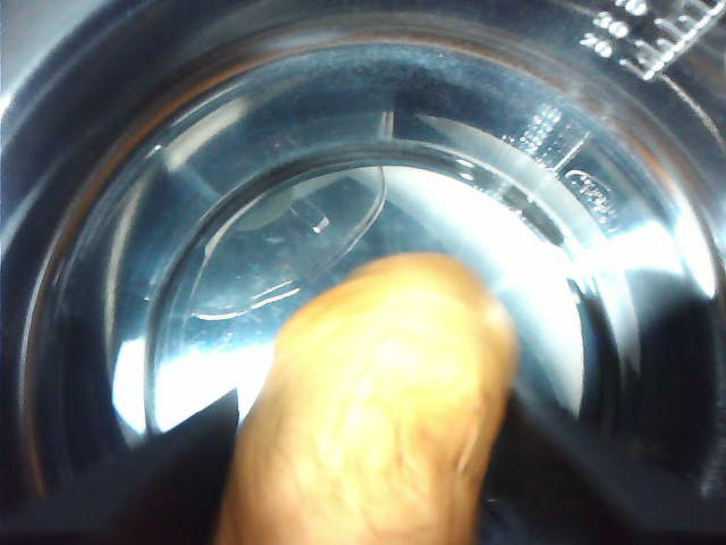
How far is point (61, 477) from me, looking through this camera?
13.8 cm.

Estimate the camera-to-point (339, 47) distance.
13.1 cm.

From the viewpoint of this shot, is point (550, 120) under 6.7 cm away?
No.

